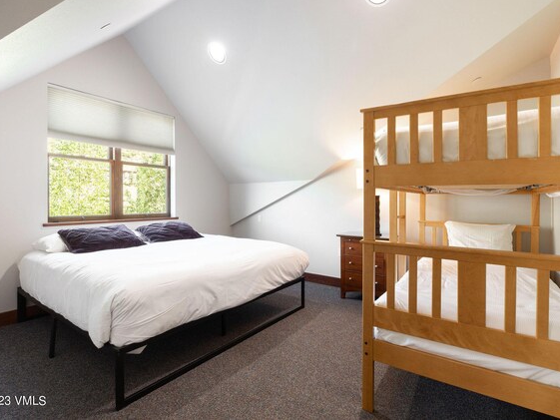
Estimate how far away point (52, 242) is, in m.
2.720
